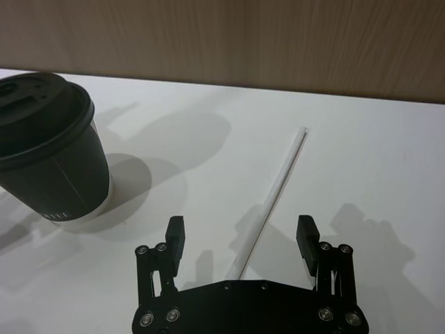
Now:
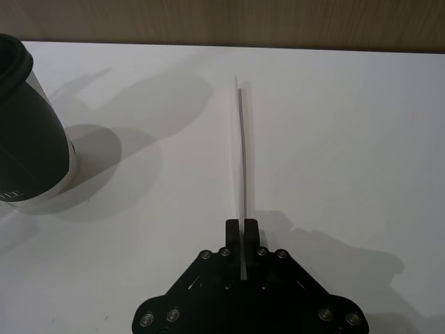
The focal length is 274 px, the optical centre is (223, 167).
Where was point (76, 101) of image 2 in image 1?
[107, 131]
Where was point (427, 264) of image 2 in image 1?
[419, 286]
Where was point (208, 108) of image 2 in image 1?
[227, 143]
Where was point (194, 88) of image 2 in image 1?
[214, 124]
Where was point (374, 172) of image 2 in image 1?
[373, 205]
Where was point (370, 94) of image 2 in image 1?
[368, 135]
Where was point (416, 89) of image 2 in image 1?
[408, 132]
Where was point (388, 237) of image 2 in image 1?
[385, 263]
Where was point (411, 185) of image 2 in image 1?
[404, 218]
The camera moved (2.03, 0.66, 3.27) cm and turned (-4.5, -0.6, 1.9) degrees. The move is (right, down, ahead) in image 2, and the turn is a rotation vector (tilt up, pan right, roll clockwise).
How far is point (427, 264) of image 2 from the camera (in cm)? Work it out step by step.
Match in image 1: (419, 286)
Lens distortion: small
With the camera's turn undone = (419, 286) rotated by (4.5, 0.6, -1.9) degrees = (421, 256)
Shift in y = 256 - 264 = -8 px, too small to triangulate
Estimated depth ~ 16.1 cm
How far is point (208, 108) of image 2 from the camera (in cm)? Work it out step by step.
Match in image 1: (227, 143)
Lens distortion: small
With the camera's turn undone = (227, 143) rotated by (4.5, 0.6, -1.9) degrees = (229, 121)
Shift in x = 229 - 208 = 21 px
Pixels from centre = 229 - 223 = 6 px
Depth = (focal length * move right - pixels from centre * move ahead) / shift = (274 * 2.03 - 6 * 3.27) / 21 = (556.22 - 19.62) / 21 = 536.6 / 21 = 25.6 cm
